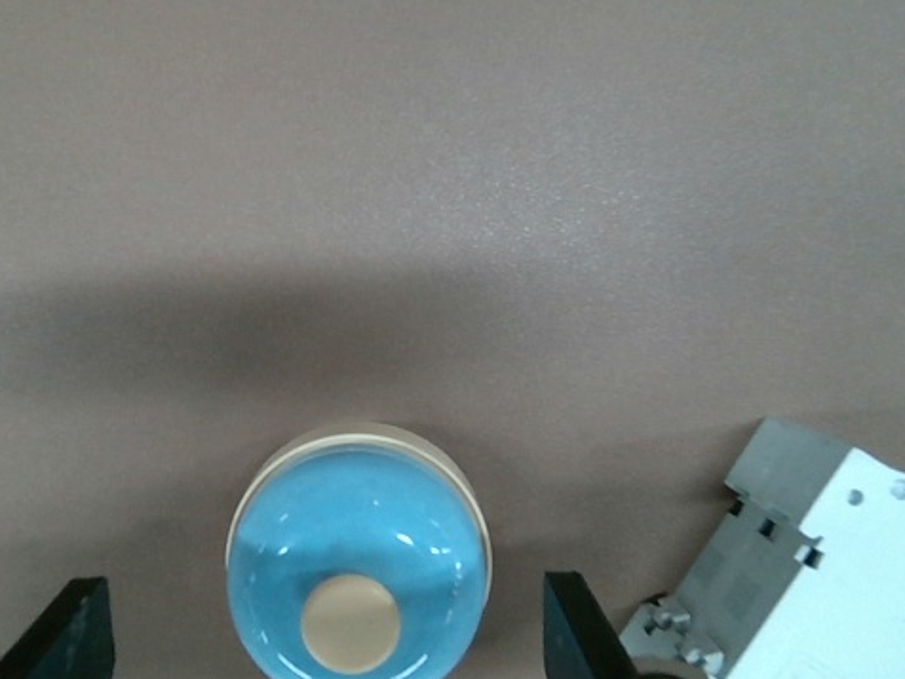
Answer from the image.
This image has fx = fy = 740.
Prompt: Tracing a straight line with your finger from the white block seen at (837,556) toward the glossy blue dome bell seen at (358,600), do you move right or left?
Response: Left.

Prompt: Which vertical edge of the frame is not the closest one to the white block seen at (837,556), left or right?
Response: Left.

